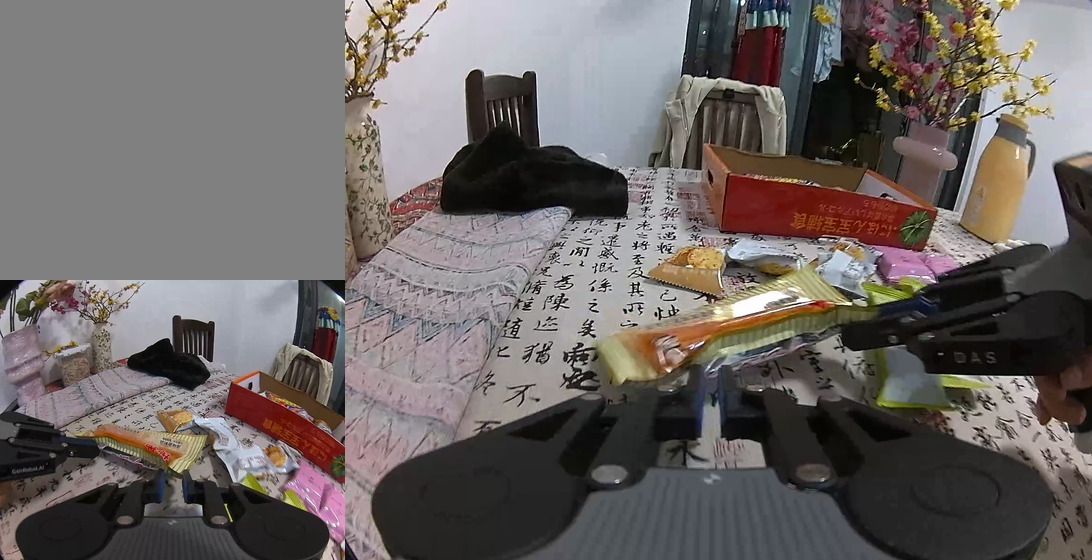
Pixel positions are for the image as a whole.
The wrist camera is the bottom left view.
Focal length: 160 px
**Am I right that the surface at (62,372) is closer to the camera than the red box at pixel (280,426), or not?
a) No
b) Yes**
a)

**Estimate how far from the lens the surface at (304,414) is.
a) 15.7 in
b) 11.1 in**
b)

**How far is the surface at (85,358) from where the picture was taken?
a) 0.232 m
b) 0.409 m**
b)

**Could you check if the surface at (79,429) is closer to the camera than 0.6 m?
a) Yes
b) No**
a)

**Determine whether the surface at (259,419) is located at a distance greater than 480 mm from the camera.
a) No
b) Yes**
a)

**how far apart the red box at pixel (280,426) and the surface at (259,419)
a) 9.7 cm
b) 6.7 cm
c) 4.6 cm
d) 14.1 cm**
c)

